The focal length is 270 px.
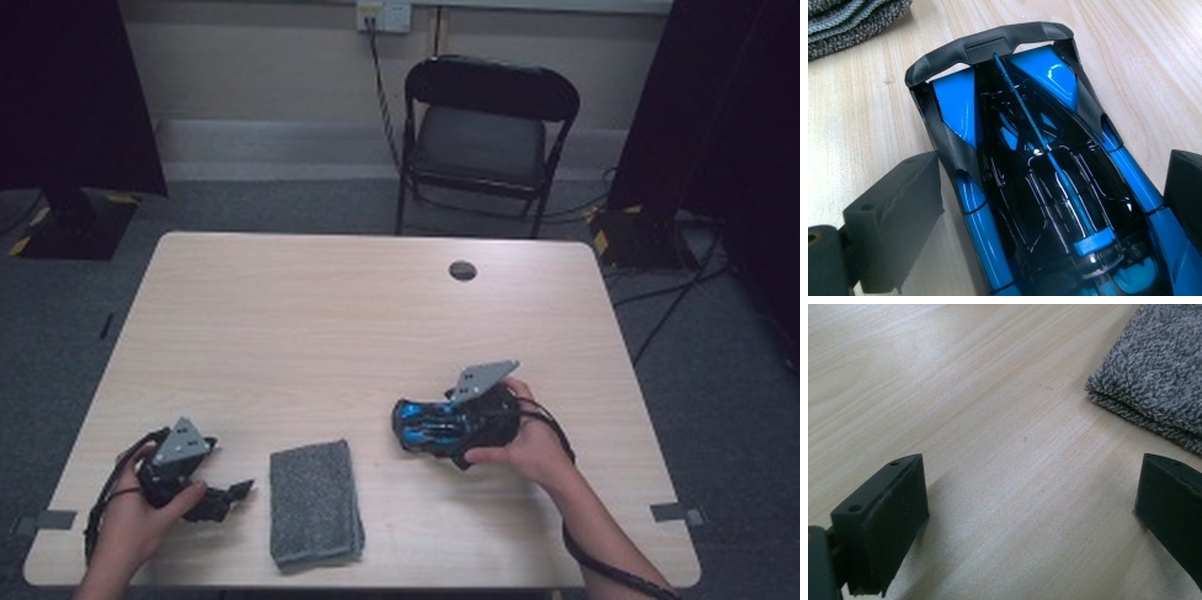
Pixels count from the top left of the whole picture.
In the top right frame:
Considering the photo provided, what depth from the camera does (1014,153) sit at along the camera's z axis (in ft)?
0.298

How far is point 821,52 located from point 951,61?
0.096 metres

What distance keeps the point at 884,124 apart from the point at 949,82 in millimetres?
52

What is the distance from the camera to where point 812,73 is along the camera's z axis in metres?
0.149

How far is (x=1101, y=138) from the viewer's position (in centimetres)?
8.8

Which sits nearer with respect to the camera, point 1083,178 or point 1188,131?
point 1083,178

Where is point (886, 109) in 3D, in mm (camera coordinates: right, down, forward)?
(-58, -19, 136)

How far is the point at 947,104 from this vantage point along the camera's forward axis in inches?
3.75

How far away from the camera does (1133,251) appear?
0.078 meters

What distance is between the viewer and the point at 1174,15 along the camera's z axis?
0.158 metres

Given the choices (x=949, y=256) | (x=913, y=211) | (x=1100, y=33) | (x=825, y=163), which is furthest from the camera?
(x=1100, y=33)

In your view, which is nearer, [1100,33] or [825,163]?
[825,163]

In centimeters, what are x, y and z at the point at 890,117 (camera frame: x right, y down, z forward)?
(-5.4, -1.4, 13.3)

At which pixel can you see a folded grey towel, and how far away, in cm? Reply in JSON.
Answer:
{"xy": [823, 24], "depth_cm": 14.2}

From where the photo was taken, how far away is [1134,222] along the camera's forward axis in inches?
3.11

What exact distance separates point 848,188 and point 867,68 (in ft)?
0.221

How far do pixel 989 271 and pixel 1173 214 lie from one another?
0.058 meters

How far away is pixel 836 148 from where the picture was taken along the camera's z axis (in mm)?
127
